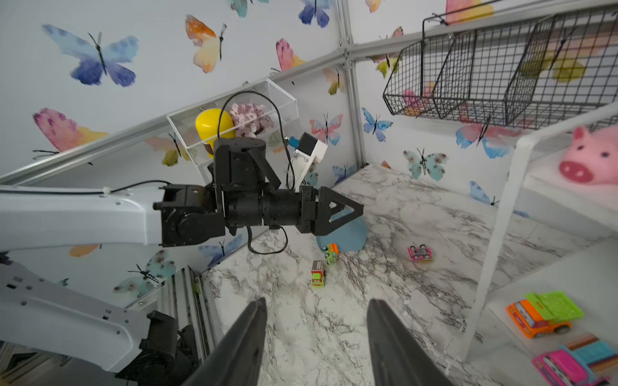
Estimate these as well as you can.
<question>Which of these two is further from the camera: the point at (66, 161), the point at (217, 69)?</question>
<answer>Of the point at (66, 161) and the point at (217, 69), the more remote from the camera is the point at (217, 69).</answer>
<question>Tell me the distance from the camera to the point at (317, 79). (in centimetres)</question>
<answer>From the lens, the point at (317, 79) is about 72.2 cm away.</answer>
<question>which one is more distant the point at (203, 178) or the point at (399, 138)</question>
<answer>Looking at the point at (203, 178) and the point at (399, 138), the one further back is the point at (399, 138).</answer>
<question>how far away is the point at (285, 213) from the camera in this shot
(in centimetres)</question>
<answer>The distance between the lens and the point at (285, 213) is 30.9 cm.</answer>
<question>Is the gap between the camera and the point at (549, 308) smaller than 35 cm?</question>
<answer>yes</answer>
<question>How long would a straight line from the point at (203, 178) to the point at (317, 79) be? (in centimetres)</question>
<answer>Measured point to point, the point at (203, 178) and the point at (317, 79) are 48.0 cm apart.</answer>
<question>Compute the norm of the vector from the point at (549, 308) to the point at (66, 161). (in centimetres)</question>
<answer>The direct distance between the point at (549, 308) and the point at (66, 161) works out to 77.9 cm.</answer>
